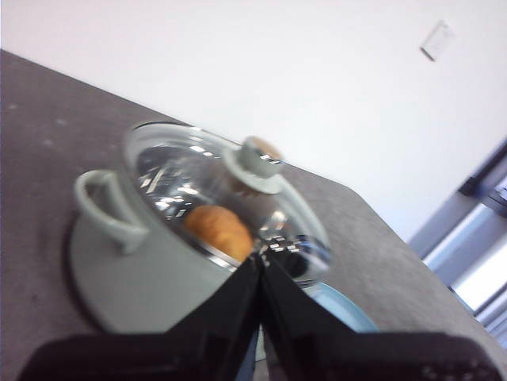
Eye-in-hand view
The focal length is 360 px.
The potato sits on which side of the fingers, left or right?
left
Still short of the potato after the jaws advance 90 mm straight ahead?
Yes
